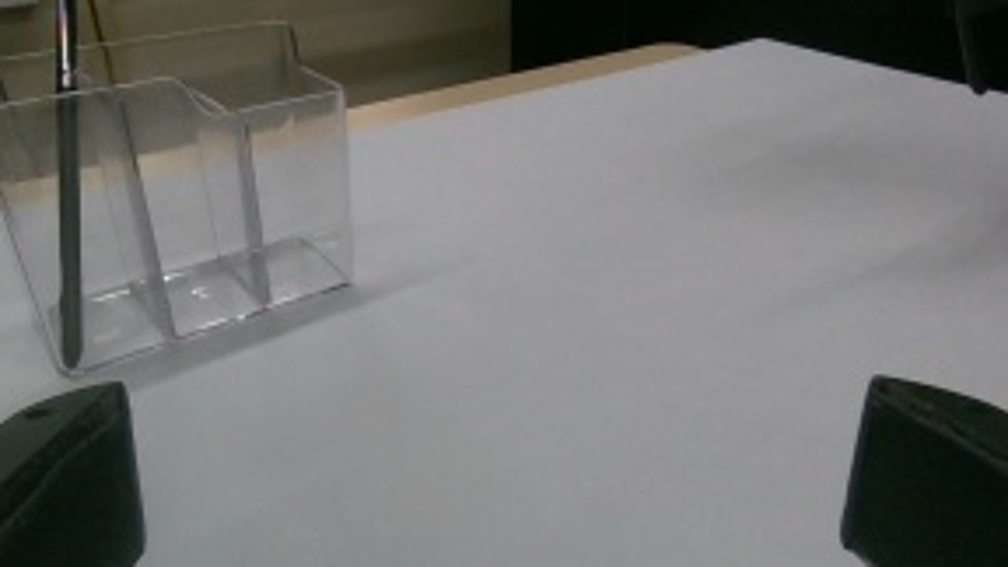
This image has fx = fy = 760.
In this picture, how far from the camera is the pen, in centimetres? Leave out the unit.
25
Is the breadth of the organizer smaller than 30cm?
Yep.
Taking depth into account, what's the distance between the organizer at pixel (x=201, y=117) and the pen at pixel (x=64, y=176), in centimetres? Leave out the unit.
5
